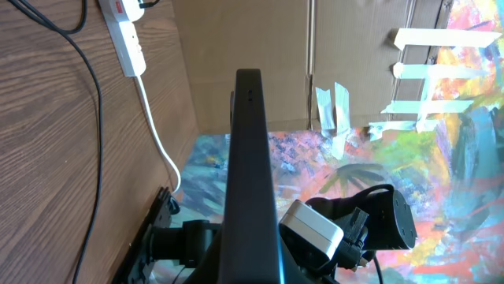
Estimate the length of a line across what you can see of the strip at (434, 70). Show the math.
Actual span ~ 32.6 cm
Edges: (393, 70), (484, 70)
Span in pixels = 484 - 393 = 91 px
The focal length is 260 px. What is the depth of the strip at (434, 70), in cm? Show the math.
Depth = focal length * actual span / span in pixels = 260 * 32.6 / 91 = 93.1 cm
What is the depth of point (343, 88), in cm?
92.1
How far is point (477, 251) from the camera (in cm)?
131.0
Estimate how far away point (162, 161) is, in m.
0.668
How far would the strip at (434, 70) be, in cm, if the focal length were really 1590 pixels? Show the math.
Depth = focal length * actual span / span in pixels = 1590 * 32.6 / 91 = 569.6 cm
